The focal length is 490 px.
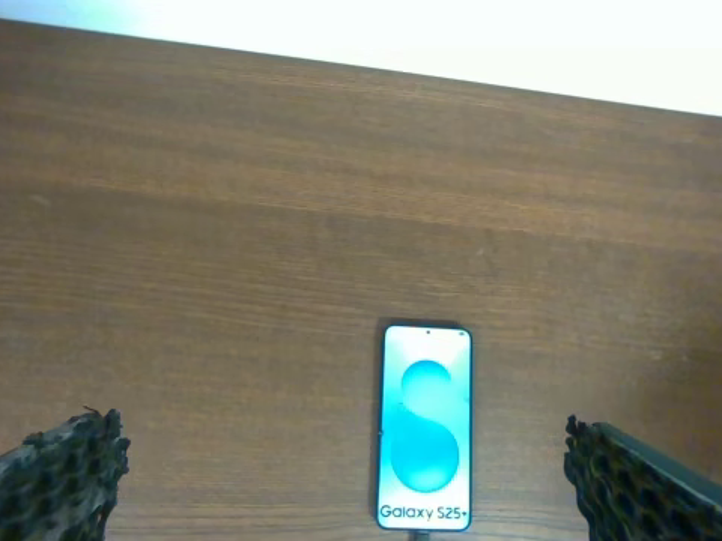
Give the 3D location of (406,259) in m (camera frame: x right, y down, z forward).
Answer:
(0.040, -0.010, 0.431)

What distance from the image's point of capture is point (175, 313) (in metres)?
0.396

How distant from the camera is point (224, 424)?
38.2cm

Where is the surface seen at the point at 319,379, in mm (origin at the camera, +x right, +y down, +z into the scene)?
(-34, 89, 399)

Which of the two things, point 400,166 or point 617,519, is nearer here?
point 617,519

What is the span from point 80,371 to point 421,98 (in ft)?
1.248

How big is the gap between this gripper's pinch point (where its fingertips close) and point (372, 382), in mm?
314

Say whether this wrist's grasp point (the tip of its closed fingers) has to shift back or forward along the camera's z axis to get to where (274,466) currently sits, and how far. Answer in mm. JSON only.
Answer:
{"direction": "forward", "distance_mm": 285}

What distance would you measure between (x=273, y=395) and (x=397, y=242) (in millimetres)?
168

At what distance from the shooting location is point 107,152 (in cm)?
41.8

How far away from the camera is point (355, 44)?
44.2 cm

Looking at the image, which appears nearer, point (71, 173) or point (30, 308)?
point (30, 308)

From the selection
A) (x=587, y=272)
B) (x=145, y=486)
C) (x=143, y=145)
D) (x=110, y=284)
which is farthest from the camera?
(x=587, y=272)

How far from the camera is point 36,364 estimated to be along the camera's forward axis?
1.228ft

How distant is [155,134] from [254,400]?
0.246 meters

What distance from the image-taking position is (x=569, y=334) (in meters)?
0.435

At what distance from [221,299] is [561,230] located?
31.3 cm

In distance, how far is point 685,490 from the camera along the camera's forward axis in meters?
0.069

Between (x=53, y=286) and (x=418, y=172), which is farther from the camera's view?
(x=418, y=172)

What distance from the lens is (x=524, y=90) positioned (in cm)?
48.4

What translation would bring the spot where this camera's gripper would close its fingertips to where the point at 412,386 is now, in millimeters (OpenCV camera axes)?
(44, 61, 303)

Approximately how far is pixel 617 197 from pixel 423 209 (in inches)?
7.63

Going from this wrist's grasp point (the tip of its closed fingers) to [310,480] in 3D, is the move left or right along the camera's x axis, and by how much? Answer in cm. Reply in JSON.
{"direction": "left", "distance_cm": 3.8}

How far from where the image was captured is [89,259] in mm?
397

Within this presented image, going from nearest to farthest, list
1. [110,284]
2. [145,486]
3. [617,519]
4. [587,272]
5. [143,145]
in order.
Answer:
[617,519]
[145,486]
[110,284]
[143,145]
[587,272]

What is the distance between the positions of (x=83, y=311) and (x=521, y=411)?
0.369 meters

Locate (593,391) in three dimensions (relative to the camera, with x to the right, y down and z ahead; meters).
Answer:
(0.203, 0.106, 0.426)
